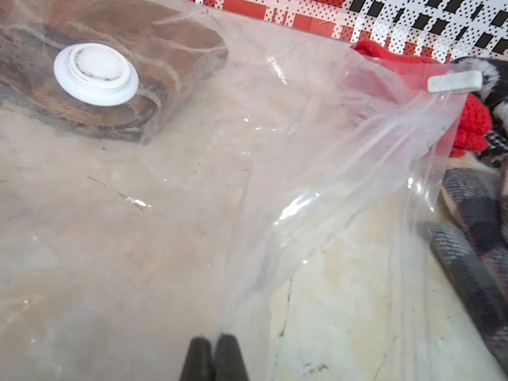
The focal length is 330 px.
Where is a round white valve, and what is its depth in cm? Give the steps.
Location: (94, 72)
Edge pixels: (82, 101), (109, 46)
Apparent size = √((109 - 82)² + (101 - 46)²) = 61 px
True size ≈ 5.1 cm
Depth = focal length · true size / apparent size = 330 · 5.1 / 61 = 27.6 cm
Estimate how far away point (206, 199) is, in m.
0.235
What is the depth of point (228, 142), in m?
0.280
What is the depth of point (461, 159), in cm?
34.6
